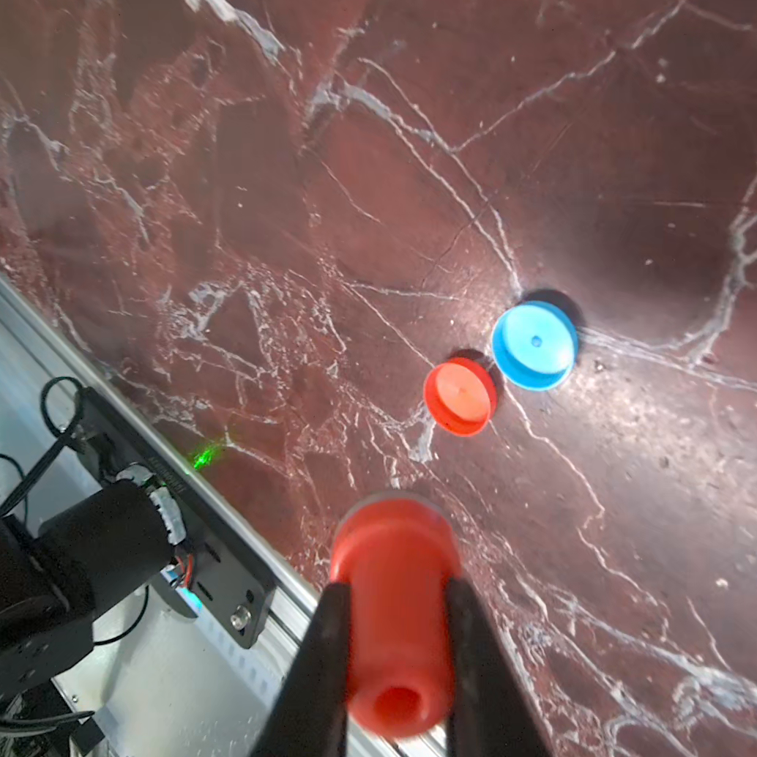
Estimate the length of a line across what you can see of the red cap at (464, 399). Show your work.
Real size ≈ 2.7 cm
Edge pixels: (438, 364), (484, 426)
Apparent size = sqrt((484 - 438)^2 + (426 - 364)^2) = 77 px
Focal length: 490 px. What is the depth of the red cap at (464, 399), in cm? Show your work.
Depth = focal length * real size / apparent size = 490 * 2.7 / 77 = 17.2 cm
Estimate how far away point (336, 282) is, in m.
0.205
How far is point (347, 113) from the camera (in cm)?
17.9
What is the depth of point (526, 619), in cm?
19.9
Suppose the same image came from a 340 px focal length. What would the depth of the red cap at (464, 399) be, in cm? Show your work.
Depth = focal length * real size / apparent size = 340 * 2.7 / 77 = 11.9 cm
